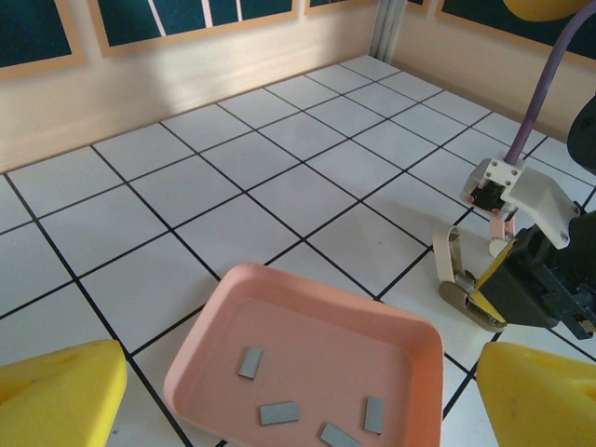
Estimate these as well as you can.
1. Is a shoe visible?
No
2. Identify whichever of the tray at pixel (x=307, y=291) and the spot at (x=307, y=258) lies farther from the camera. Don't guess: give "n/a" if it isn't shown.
The spot at (x=307, y=258)
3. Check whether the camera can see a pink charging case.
No
